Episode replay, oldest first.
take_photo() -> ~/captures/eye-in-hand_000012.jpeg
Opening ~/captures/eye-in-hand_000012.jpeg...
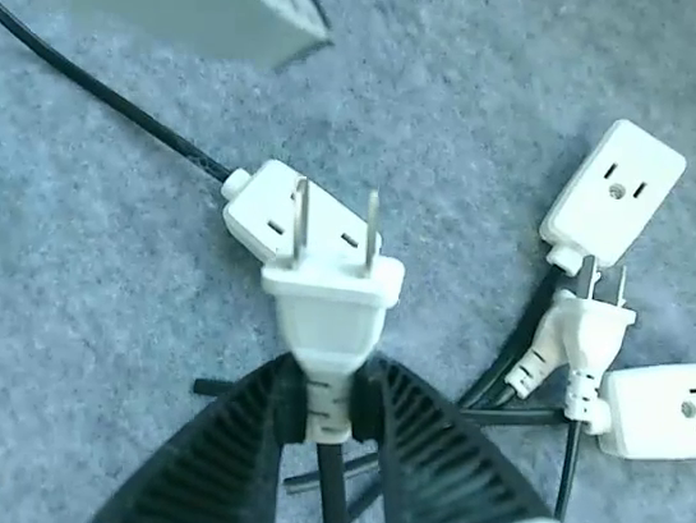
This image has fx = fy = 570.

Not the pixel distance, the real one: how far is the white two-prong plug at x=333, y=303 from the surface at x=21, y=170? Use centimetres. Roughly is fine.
15 cm
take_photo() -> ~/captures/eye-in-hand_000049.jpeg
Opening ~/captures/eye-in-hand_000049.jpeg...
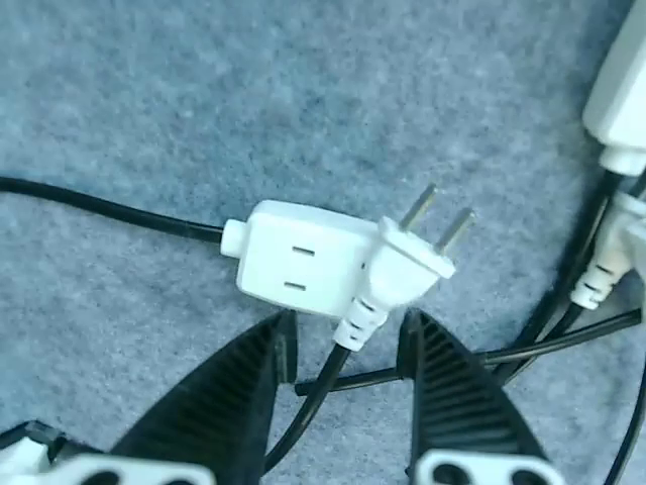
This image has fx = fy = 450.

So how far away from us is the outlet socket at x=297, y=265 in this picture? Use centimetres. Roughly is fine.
14 cm
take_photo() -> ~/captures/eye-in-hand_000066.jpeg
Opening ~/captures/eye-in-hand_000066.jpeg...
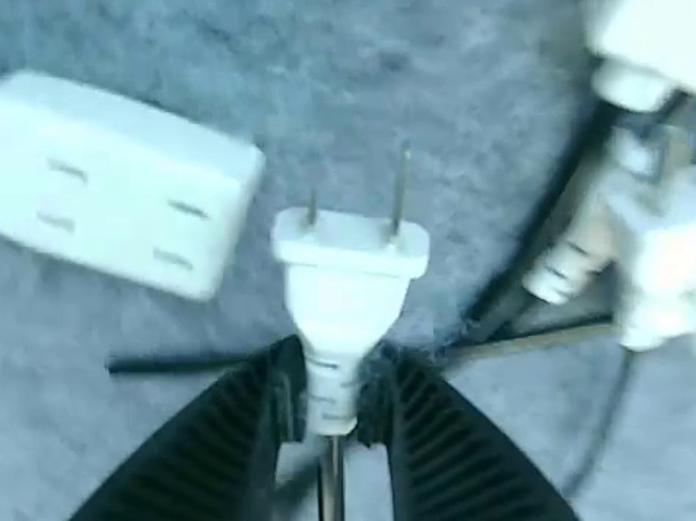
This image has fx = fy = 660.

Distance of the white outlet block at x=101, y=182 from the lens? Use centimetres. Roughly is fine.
12 cm
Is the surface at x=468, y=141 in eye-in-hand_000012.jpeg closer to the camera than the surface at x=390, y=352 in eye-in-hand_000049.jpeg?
no
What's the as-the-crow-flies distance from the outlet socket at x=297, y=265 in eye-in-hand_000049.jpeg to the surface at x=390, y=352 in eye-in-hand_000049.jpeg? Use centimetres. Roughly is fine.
6 cm
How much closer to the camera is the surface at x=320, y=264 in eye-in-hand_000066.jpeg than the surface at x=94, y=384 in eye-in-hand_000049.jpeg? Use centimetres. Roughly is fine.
7 cm
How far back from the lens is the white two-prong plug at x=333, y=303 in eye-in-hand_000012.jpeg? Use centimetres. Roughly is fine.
11 cm
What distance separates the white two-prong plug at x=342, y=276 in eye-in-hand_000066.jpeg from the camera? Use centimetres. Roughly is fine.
11 cm
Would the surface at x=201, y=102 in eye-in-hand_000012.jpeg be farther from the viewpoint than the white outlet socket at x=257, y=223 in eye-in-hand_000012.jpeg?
yes
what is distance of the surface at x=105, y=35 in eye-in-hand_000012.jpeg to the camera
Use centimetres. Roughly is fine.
22 cm
